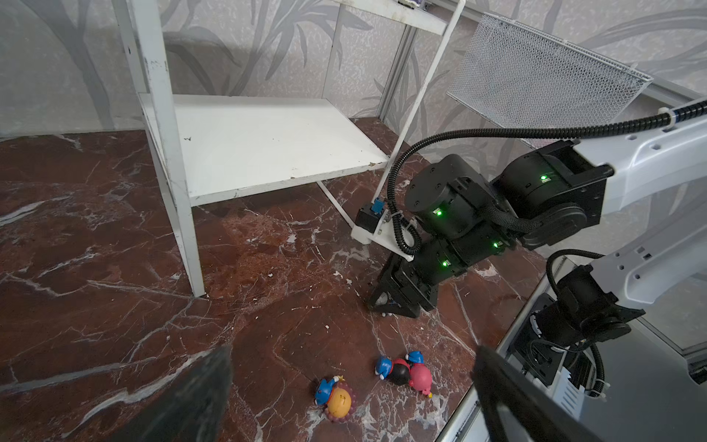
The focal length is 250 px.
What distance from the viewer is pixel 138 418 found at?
6.2cm

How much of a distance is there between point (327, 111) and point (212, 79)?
1.094 ft

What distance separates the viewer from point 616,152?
216mm

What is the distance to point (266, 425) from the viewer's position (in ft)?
0.879

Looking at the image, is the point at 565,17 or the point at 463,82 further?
the point at 463,82

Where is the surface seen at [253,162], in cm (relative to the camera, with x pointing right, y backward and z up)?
(-11.6, -29.0, 6.2)

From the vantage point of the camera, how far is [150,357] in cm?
27.7

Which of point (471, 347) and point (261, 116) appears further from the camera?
point (471, 347)

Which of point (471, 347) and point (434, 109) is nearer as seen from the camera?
point (471, 347)

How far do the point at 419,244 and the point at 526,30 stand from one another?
24.58 inches

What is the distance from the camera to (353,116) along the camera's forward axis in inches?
36.41

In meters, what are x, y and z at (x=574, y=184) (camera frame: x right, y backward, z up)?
(0.196, -0.218, 0.029)

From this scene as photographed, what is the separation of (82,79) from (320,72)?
1.712 ft

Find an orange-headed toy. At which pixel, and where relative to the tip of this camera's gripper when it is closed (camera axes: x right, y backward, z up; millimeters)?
(339,400), offset (-14, -185, -139)

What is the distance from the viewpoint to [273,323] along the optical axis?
1.111 ft

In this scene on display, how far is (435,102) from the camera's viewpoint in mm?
841

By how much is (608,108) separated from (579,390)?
53.0cm

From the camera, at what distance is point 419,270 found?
32.0 cm
